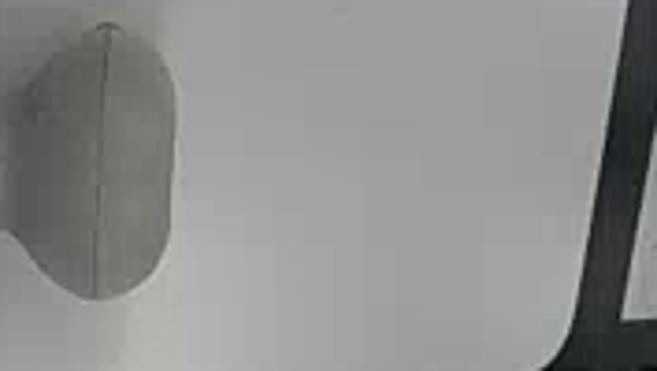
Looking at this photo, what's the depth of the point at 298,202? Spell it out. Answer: three hundred twenty-five millimetres
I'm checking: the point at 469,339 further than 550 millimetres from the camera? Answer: no
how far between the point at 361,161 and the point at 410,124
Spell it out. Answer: thirty-three millimetres
